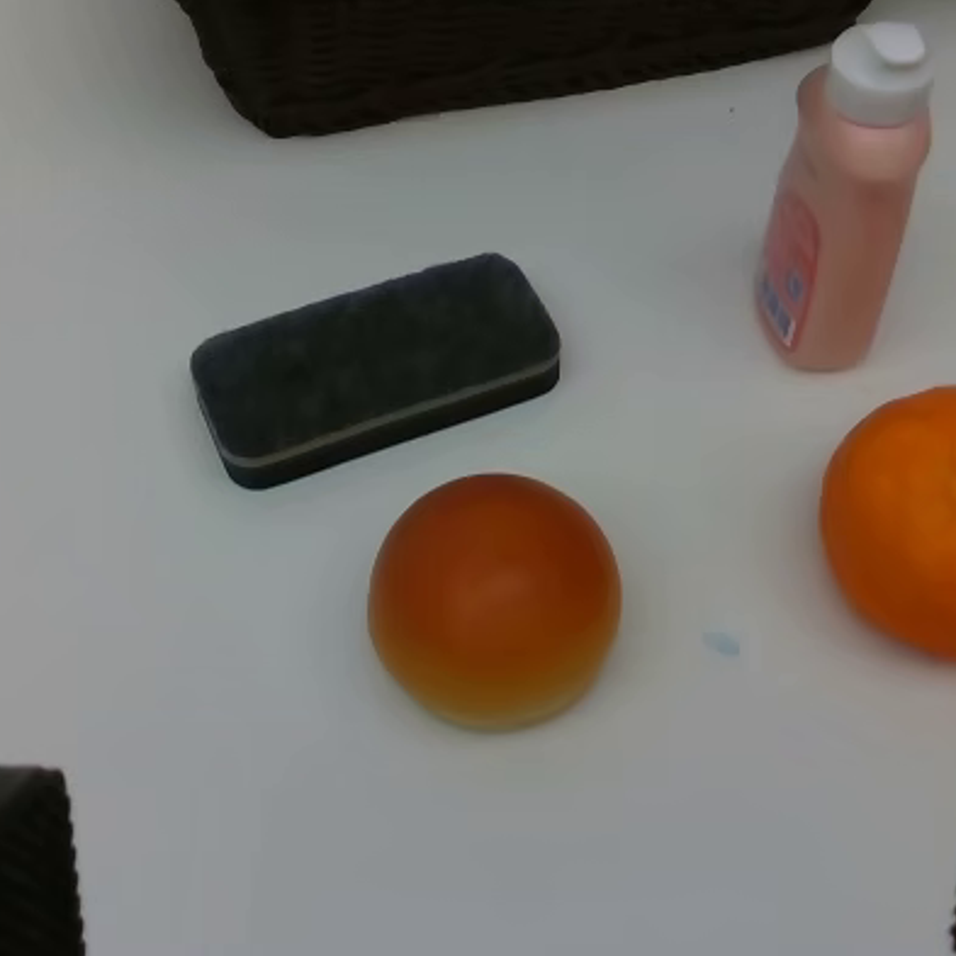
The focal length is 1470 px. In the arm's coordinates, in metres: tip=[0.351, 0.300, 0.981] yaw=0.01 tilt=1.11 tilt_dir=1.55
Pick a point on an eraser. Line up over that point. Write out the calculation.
Eraser: at (378, 368)
Where the gripper would land: below the picture
Error right in the picture ~ -0.018 m
Error up in the picture ~ 0.232 m
Picture right, in the arm's axes = (cos(yaw), sin(yaw)) = (cos(0.01), sin(0.01)) = (1.000, 0.010)
Picture up, in the arm's axes = (-sin(yaw), cos(yaw)) = (-0.010, 1.000)
Move = error right * picture right + error up * picture up = -0.018 * (1.000, 0.010) + 0.232 * (-0.010, 1.000) = (-0.020, 0.232) m
New position = tip + move = (0.351, 0.300) + (-0.020, 0.232) = (0.331, 0.532) m
Distance to move = sqrt((-0.020)**2 + 0.232**2) = 0.233 m
Already lined up (within 0.02 m)? 0.233 >= 0.02, so no
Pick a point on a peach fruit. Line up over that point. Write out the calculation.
Peach fruit: at (492, 597)
Where the gripper would land: below the picture
Error right in the picture ~ 0.011 m
Error up in the picture ~ 0.136 m
Picture right, in the arm's axes = (cos(yaw), sin(yaw)) = (cos(0.01), sin(0.01)) = (1.000, 0.010)
Picture up, in the arm's axes = (-sin(yaw), cos(yaw)) = (-0.010, 1.000)
Move = error right * picture right + error up * picture up = 0.011 * (1.000, 0.010) + 0.136 * (-0.010, 1.000) = (0.010, 0.136) m
New position = tip + move = (0.351, 0.300) + (0.010, 0.136) = (0.361, 0.436) m
Distance to move = sqrt(0.010**2 + 0.136**2) = 0.136 m
Already lined up (within 0.02 m)? 0.136 >= 0.02, so no
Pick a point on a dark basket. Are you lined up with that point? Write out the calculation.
Dark basket: at (519, 3)
Where the gripper would land: below the picture
Error right in the picture ~ 0.022 m
Error up in the picture ~ 0.358 m
Picture right, in the arm's axes = (cos(yaw), sin(yaw)) = (cos(0.01), sin(0.01)) = (1.000, 0.010)
Picture up, in the arm's axes = (-sin(yaw), cos(yaw)) = (-0.010, 1.000)
Move = error right * picture right + error up * picture up = 0.022 * (1.000, 0.010) + 0.358 * (-0.010, 1.000) = (0.018, 0.358) m
New position = tip + move = (0.351, 0.300) + (0.018, 0.358) = (0.369, 0.658) m
Distance to move = sqrt(0.018**2 + 0.358**2) = 0.358 m
Lined up (within 0.02 m)? 0.358 >= 0.02, so no
